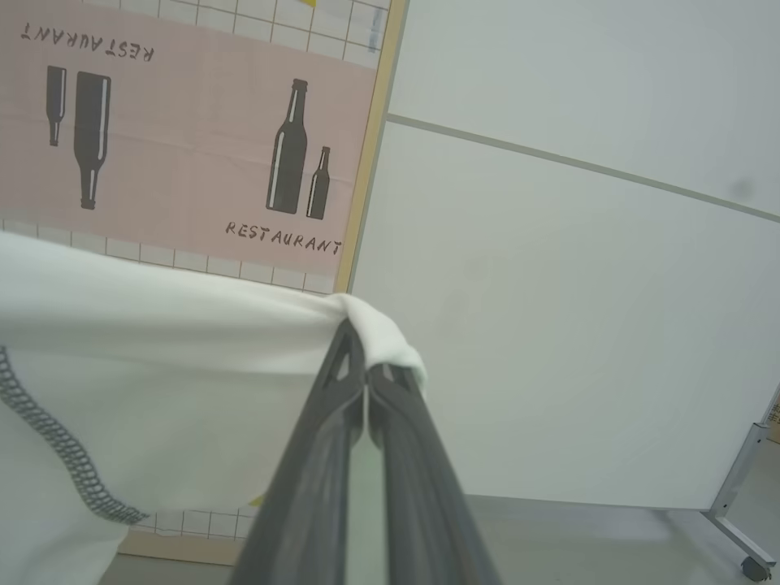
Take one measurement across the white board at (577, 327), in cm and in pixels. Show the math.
Actual span ≈ 76.2 cm
Endpoints: (535, 497), (614, 178)
Span in pixels = sqrt((614 - 535)^2 + (497 - 178)^2) = 329 px
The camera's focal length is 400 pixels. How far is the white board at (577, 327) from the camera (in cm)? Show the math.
Depth = focal length * actual span / span in pixels = 400 * 76.2 / 329 = 92.6 cm
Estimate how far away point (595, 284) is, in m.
0.837
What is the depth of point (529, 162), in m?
0.754
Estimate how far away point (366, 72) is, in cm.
55.7
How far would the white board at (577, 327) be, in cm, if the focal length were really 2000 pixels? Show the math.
Depth = focal length * actual span / span in pixels = 2000 * 76.2 / 329 = 463.2 cm
